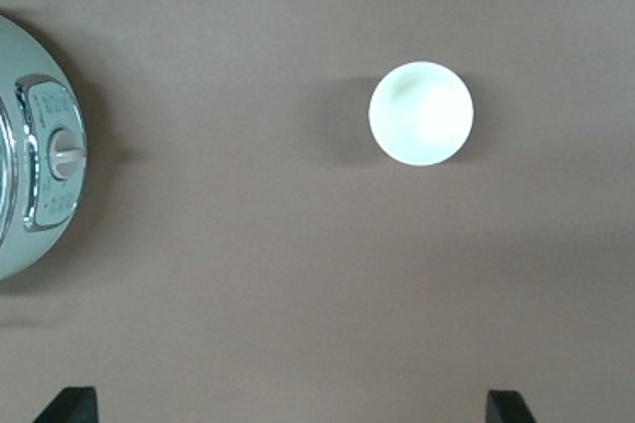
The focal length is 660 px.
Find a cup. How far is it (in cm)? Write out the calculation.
Position in the image: (420, 106)
Endpoints: (369, 113), (472, 113)
Apparent size = 472 - 369 = 103 px
True size ≈ 7.9 cm
Depth = focal length × true size / apparent size = 660 × 7.9 / 103 = 50.6 cm
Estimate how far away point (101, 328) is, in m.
0.623
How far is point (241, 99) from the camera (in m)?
0.583
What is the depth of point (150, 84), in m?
0.586
